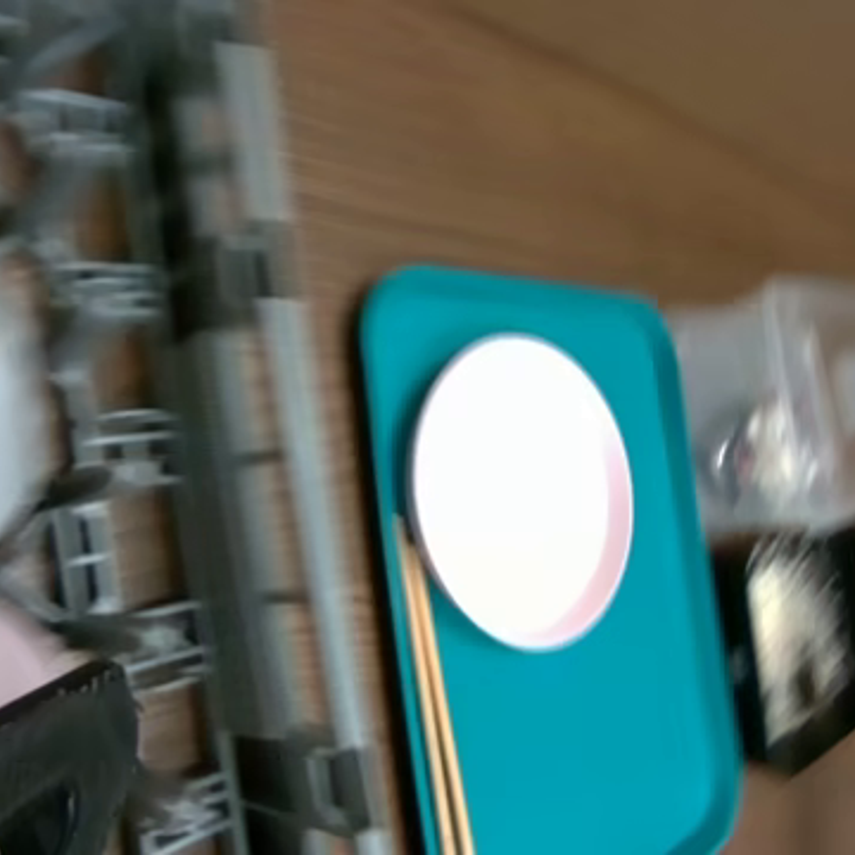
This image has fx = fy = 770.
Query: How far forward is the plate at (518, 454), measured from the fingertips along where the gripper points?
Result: 356 mm.
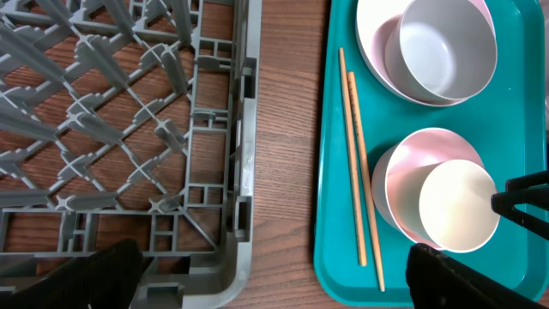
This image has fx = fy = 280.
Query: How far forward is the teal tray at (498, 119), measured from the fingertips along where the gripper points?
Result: 273 mm.
